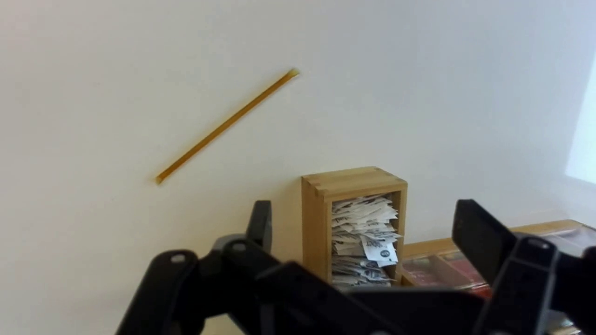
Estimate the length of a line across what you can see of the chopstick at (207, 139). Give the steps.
Actual size ≈ 16.7 cm
Opposite edges: (155, 181), (296, 70)
Size in the image = √((296 − 155)² + (181 − 70)²) = 179 px
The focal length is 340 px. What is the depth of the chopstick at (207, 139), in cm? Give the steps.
Distance = focal length × actual size ÷ size in the image = 340 × 16.7 ÷ 179 = 31.7 cm
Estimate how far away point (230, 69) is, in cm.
30.5
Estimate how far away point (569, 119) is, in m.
0.466
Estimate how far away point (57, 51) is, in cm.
26.1
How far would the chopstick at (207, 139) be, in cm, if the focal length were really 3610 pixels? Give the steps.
Distance = focal length × actual size ÷ size in the image = 3610 × 16.7 ÷ 179 = 336.8 cm
